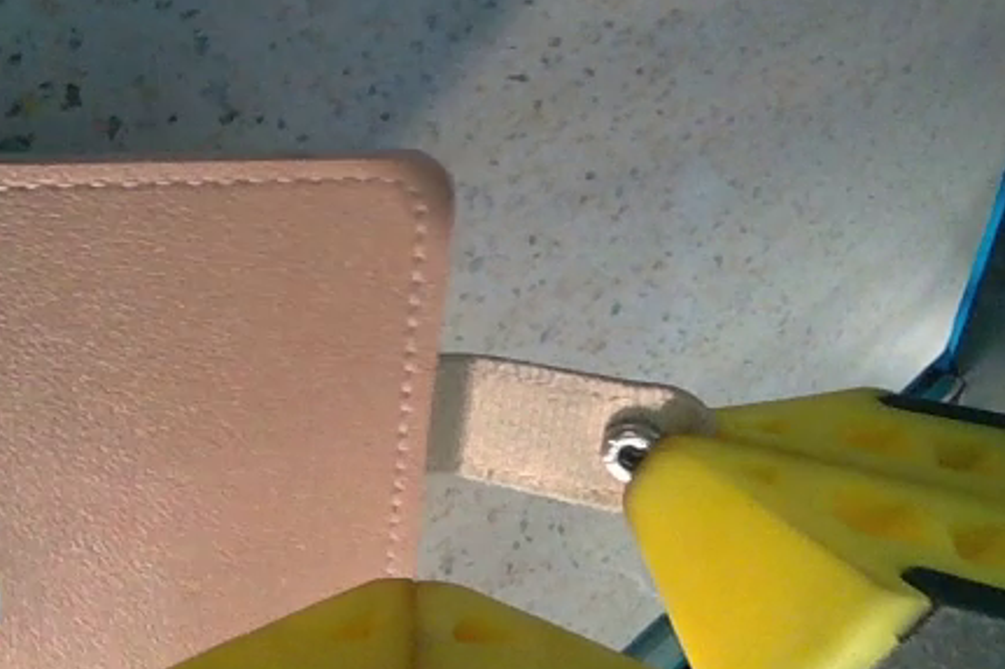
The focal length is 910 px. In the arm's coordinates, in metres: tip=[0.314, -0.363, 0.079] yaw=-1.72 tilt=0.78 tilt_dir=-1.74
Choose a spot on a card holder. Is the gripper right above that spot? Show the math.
Card holder: at (143, 416)
Where the gripper would land: (274, 521)
Offset right in the picture: about -0.009 m
Offset up in the picture: about 0.016 m
Picture right, in the arm's axes = (cos(yaw), sin(yaw)) = (cos(-1.72), sin(-1.72)) = (-0.149, -0.989)
Picture up, in the arm's axes = (-sin(yaw), cos(yaw)) = (0.989, -0.149)
Move = offset right * picture right + offset up * picture up = -0.009 * (-0.149, -0.989) + 0.016 * (0.989, -0.149) = (0.017, 0.007) m
Goal = tip + move = (0.314, -0.363) + (0.017, 0.007) = (0.331, -0.356) m
Length of the move = sqrt(0.017^2 + 0.007^2) = 0.018 m
Lined up (within 0.02 m)? 0.018 < 0.02, so yes
